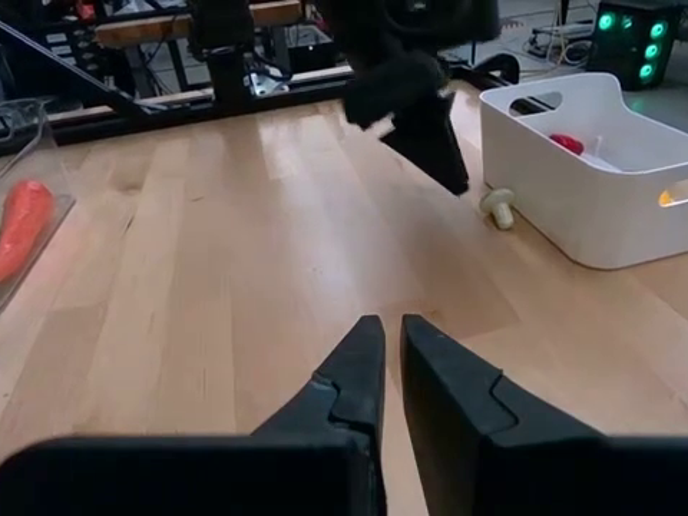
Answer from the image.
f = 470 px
Query: How far does the camera sit from the spot at (682,80) (feet)?
Result: 10.3
Query: the depth at the spot at (103,52) (feet)?
Result: 6.2
Query: What is the distance between the camera and the spot at (62,255) (feet)?
Result: 1.4
Query: Distance of the spot at (637,26) from the lens (feet)?
Result: 9.8
Query: Could you estimate how far the spot at (187,212) is from the camera (feet)?
Result: 1.5
Query: Work out how far the spot at (639,89) is from the camera's viewpoint. Answer in feet.
Result: 10.1
